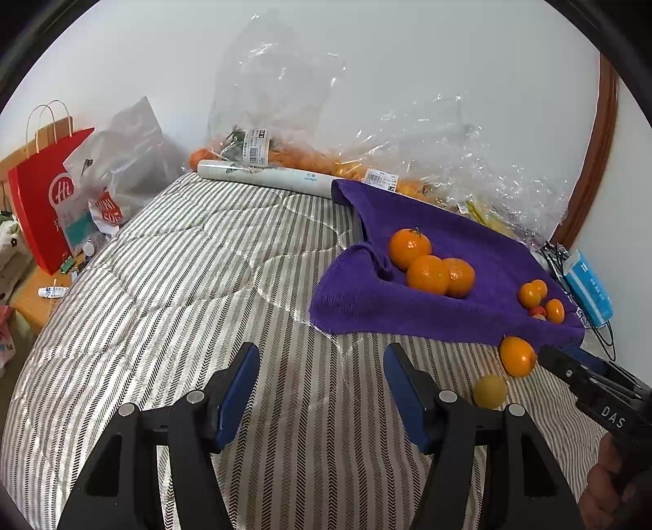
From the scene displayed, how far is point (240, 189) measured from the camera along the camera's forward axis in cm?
32.0

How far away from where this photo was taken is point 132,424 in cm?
5.3

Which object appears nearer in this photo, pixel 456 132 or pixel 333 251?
pixel 333 251

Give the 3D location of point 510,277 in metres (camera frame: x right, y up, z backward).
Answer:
(0.281, 0.009, -0.296)

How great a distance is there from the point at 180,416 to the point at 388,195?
32.9 cm

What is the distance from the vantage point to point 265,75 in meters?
0.22

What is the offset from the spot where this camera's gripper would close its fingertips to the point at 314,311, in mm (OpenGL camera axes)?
(-5, 15, -41)

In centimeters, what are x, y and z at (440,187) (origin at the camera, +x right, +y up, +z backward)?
(21.3, 17.3, -39.1)

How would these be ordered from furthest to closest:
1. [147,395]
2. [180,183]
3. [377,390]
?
[180,183]
[377,390]
[147,395]

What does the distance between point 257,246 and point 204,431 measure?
193 millimetres

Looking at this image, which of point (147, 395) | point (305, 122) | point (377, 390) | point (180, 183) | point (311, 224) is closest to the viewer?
point (147, 395)

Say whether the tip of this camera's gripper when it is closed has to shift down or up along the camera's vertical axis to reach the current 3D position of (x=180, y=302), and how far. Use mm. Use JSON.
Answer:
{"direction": "up", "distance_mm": 21}

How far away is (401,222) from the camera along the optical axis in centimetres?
31.7

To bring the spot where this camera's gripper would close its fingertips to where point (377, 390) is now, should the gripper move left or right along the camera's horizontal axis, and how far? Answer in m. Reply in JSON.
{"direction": "right", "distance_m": 0.035}

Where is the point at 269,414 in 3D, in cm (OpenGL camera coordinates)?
(-2.9, -7.2, -12.3)

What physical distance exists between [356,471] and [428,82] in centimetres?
55.4

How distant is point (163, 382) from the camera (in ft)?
0.39

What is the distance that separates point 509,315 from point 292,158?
366mm

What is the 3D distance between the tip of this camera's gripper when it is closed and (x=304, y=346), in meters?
0.03

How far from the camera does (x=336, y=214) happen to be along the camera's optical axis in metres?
0.32

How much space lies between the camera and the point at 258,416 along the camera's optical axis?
0.395 feet

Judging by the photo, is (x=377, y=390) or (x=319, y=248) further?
(x=319, y=248)

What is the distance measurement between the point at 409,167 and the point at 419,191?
1.89 inches

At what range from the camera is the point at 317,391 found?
140 mm

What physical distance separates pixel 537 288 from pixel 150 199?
636 mm

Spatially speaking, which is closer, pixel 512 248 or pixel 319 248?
pixel 319 248

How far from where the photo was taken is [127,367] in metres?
0.12
